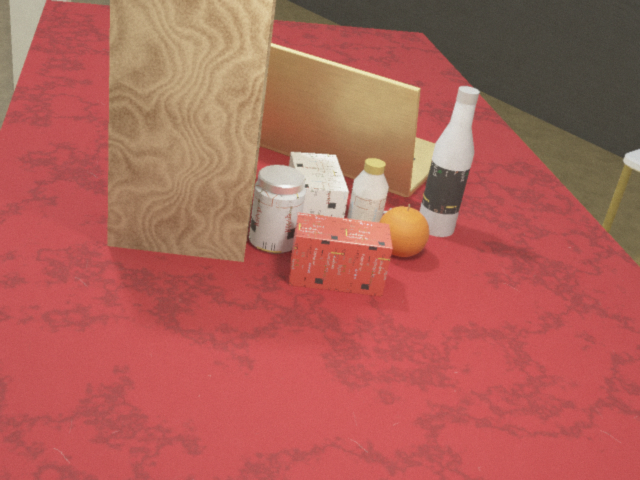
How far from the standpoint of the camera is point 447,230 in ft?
4.160

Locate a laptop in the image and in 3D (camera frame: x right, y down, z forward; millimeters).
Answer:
(344, 118), at (40, -197, 1317)

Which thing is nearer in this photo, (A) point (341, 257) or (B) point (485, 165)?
(A) point (341, 257)

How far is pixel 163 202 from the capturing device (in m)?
1.080

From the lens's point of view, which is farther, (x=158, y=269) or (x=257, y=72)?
(x=158, y=269)

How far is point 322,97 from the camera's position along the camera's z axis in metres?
1.309

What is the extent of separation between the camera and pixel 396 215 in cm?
116.9

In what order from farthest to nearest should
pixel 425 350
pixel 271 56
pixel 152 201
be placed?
pixel 271 56 > pixel 152 201 > pixel 425 350

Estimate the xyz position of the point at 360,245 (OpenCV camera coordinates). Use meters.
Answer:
(0.053, 0.007, 1.061)

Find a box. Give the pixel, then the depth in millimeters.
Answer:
(321, 184), 1216 millimeters

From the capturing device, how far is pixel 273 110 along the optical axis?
1.385m

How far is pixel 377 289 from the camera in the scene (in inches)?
43.14

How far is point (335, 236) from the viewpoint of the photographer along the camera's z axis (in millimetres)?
1067

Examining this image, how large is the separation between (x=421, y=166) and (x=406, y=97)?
0.835 ft

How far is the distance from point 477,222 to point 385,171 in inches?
6.81

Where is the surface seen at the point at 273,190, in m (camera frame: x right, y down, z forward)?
(-0.063, -0.067, 1.104)

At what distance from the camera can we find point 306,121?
4.475 ft

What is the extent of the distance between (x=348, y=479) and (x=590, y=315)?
1.626 ft

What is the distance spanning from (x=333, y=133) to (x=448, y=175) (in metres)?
0.232
